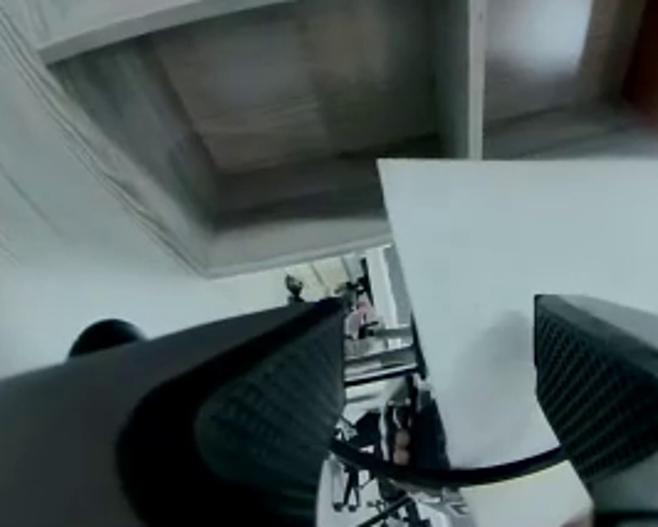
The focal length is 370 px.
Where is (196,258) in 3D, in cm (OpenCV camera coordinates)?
(-13.3, -0.1, 40.2)

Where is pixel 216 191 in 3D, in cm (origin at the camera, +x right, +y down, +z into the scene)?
(-13.4, -7.9, 45.4)

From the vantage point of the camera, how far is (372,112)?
15.36 inches

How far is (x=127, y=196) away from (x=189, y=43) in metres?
0.150

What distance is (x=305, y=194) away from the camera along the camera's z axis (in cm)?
42.9

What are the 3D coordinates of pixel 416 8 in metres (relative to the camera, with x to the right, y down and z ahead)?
(0.070, -0.230, 0.282)

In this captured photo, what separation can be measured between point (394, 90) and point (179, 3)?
0.245 meters

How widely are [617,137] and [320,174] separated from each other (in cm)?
36.5

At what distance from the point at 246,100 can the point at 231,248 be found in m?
0.156

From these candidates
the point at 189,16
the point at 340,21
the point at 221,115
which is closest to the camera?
the point at 189,16

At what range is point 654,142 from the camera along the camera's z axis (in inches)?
12.56

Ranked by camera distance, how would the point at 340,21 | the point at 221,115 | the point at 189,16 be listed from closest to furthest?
the point at 189,16
the point at 340,21
the point at 221,115

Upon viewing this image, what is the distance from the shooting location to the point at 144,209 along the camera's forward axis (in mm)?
329

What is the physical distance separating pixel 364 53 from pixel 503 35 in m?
0.151

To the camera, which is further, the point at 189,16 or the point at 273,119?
the point at 273,119

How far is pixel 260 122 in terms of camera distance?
401 mm

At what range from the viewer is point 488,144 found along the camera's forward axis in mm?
392

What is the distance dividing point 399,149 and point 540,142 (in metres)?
0.172

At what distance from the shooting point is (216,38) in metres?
0.315

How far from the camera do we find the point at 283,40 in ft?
1.038

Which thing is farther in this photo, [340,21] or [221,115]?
[221,115]

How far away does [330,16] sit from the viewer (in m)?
0.294

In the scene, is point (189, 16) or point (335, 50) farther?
point (335, 50)
